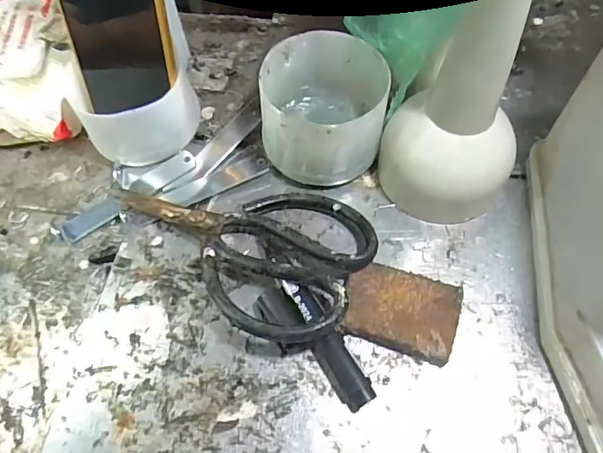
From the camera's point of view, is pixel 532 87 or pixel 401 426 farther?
pixel 532 87

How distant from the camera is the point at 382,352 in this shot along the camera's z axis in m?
0.292

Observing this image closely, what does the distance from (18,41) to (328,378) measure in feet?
1.171

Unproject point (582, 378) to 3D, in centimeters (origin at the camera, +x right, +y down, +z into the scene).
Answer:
(15.4, 8.3, 26.3)

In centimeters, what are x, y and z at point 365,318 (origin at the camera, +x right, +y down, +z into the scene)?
(3.9, 5.6, 29.1)

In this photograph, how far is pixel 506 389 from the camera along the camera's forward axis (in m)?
0.281

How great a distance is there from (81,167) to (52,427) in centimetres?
19.4

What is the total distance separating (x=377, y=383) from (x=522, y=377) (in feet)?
0.283

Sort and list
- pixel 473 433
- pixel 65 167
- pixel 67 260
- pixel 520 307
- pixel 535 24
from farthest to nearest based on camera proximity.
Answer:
pixel 535 24 → pixel 65 167 → pixel 67 260 → pixel 520 307 → pixel 473 433

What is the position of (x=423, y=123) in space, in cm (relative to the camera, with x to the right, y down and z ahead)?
(7.6, -6.4, 29.9)

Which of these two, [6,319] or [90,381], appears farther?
[6,319]

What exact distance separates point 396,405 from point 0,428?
23.6 cm

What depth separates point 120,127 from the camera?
338mm

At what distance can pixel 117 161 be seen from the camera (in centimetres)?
35.9

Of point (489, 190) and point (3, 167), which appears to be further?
point (3, 167)

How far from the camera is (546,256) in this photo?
304mm

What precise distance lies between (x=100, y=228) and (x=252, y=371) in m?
0.159

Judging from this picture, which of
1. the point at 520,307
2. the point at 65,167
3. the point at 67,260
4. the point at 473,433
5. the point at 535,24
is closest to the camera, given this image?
the point at 473,433

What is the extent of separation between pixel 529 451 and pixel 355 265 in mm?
140

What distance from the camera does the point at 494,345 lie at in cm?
29.3

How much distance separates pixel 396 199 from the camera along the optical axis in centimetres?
33.9

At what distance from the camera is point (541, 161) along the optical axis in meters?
0.332

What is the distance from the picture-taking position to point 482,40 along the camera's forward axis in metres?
0.258
